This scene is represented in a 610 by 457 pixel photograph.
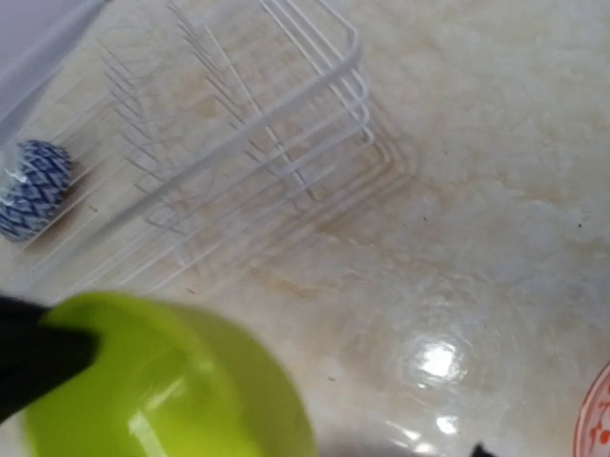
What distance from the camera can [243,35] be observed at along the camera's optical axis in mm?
496

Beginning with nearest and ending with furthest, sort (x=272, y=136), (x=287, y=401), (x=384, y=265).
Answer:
(x=287, y=401), (x=384, y=265), (x=272, y=136)

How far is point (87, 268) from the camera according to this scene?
1.429ft

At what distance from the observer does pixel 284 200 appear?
1.241 feet

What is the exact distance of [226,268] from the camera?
372 mm

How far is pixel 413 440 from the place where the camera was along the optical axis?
0.875ft

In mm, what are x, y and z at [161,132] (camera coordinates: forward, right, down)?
(477, -140, -97)

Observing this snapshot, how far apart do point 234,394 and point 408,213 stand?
0.802 ft

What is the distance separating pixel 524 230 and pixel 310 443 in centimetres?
22.3

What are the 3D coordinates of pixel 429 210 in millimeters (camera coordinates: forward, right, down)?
(326, 88, -12)

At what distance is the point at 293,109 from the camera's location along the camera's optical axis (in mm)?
418

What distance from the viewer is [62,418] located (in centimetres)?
16.0

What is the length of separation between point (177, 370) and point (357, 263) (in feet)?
0.588

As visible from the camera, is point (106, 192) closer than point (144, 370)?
No

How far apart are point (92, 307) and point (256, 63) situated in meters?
0.371

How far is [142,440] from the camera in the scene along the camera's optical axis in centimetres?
18.0

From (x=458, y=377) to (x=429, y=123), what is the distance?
0.188 meters

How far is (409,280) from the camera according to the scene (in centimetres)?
31.1

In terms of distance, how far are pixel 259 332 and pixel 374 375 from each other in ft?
0.289

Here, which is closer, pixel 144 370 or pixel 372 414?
pixel 144 370

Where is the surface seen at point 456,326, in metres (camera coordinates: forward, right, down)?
(0.286, 0.095, 0.059)

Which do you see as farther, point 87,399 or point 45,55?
point 45,55

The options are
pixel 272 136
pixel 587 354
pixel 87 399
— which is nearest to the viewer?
pixel 87 399
